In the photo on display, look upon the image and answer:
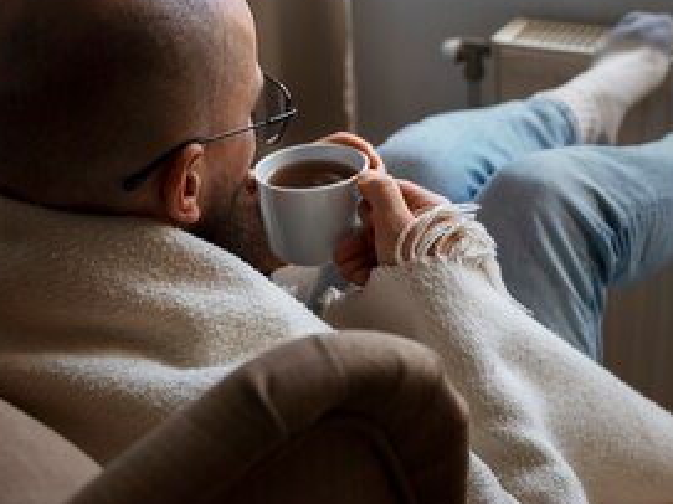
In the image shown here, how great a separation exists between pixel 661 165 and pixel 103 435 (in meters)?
0.91

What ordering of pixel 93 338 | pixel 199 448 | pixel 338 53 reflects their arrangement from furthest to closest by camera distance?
pixel 338 53 → pixel 93 338 → pixel 199 448

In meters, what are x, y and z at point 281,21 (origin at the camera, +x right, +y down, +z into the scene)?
(-0.07, -0.30, 1.86)

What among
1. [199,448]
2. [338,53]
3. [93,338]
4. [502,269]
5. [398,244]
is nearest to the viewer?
[199,448]

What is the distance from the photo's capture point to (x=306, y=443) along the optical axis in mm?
674

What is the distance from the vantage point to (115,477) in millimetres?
650

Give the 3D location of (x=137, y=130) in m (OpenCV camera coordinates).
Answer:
(-0.13, -0.08, 0.94)

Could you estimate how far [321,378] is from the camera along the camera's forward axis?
65 cm

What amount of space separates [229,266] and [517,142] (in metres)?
0.77

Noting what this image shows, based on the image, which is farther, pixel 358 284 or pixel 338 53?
pixel 338 53

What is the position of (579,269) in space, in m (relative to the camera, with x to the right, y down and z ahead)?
(0.25, 0.02, 1.46)

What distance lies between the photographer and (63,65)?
91cm

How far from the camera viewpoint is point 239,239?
3.59 ft

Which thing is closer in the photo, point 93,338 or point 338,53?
point 93,338

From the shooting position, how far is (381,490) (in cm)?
71

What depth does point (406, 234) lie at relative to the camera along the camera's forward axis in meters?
1.09

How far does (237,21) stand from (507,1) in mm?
999

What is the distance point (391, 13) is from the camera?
78.4 inches

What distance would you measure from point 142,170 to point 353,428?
33 centimetres

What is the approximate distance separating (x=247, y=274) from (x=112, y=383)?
0.44 ft

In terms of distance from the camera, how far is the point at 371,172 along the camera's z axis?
1123 mm

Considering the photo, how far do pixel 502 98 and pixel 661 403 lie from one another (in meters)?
0.47

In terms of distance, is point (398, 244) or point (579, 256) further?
point (579, 256)
